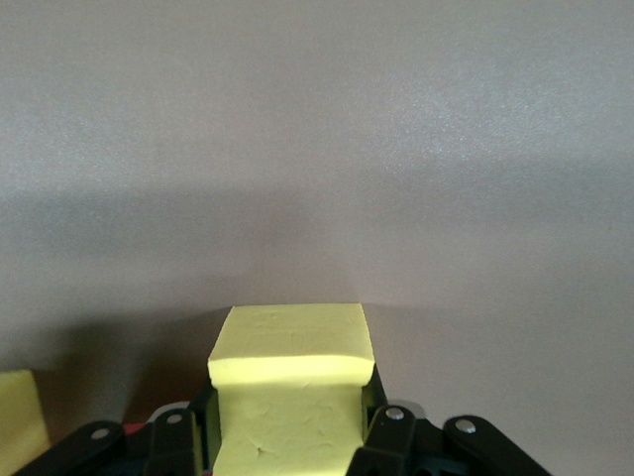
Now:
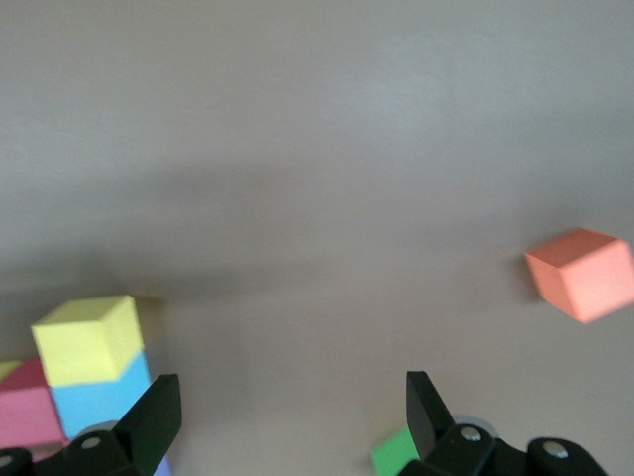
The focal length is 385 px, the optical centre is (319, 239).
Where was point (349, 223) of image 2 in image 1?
out of view
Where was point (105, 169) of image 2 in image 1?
[363, 37]
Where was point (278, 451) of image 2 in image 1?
out of view
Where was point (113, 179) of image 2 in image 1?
[374, 62]
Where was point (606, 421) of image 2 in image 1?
out of view
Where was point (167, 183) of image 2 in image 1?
[484, 82]
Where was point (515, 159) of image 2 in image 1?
out of view
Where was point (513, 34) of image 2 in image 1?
out of view
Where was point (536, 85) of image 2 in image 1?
out of view
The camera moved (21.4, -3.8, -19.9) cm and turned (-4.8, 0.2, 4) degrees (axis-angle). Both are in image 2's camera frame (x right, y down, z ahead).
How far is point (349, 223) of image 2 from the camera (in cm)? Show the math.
In image 1: out of view, so can't triangulate
Depth ≈ 38.5 cm
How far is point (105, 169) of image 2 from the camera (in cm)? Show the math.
In image 1: (363, 37)
Lens distortion: small
Corrected for the turn = (363, 37) rotated by (4.8, -0.2, -4) degrees = (348, -9)
Parallax in x = 348 - 105 = 243 px
Pixels from centre = 348 - 319 = 29 px
Depth = (focal length · move right - pixels from centre · move ahead) / parallax = (385 · 21.4 - 29 · (-19.9)) / 243 = (8239 - (-577.1)) / 243 = 8816.1 / 243 = 36.3 cm
